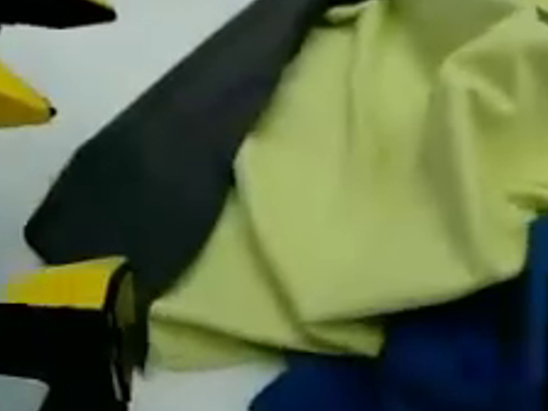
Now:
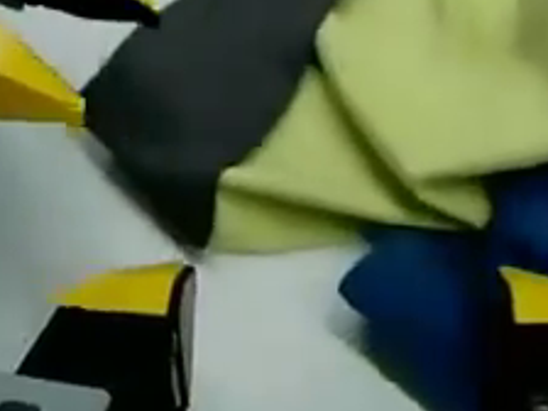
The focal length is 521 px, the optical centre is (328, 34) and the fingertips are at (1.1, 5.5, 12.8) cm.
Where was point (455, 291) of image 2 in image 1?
[354, 410]
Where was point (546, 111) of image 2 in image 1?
[435, 248]
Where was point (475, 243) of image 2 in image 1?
[370, 372]
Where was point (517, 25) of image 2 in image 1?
[418, 149]
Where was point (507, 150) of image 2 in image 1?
[393, 293]
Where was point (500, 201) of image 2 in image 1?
[392, 335]
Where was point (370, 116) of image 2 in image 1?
[277, 254]
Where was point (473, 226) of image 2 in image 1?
[368, 356]
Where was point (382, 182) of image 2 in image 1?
[288, 316]
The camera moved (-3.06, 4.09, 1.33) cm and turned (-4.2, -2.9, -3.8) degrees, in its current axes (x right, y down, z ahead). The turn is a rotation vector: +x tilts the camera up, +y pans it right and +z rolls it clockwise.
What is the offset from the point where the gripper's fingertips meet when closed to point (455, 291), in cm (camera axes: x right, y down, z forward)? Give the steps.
Same point in image 1: (354, 410)
Lens distortion: too large to triangulate
Estimated depth ≈ 13.9 cm
Right of the camera ≈ 3.8 cm
Down from the camera ≈ 7.6 cm
From the fingertips = (right, down, depth) − fingertips = (3.8, 7.6, 13.9) − (1.1, 5.5, 12.8) = (2.7, 2.1, 1.1) cm
Between the fingers? no
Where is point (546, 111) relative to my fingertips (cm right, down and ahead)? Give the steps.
Same point in image 1: (435, 248)
Lens distortion: too large to triangulate
Estimated depth ≈ 15.7 cm
Right of the camera ≈ 7.0 cm
Down from the camera ≈ 2.5 cm
From the fingertips = (right, down, depth) − fingertips = (7.0, 2.5, 15.7) − (1.1, 5.5, 12.8) = (5.9, -3.0, 2.9) cm
Between the fingers? no
